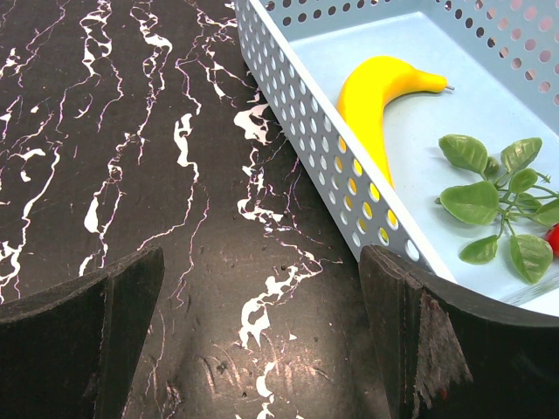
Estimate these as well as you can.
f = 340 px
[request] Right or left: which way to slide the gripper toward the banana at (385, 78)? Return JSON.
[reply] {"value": "right"}
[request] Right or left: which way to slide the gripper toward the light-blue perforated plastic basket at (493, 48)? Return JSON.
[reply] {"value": "right"}
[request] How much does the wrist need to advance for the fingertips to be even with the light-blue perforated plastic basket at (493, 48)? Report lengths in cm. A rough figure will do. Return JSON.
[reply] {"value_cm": 20}
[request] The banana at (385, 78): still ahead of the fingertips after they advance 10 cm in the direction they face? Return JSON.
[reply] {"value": true}
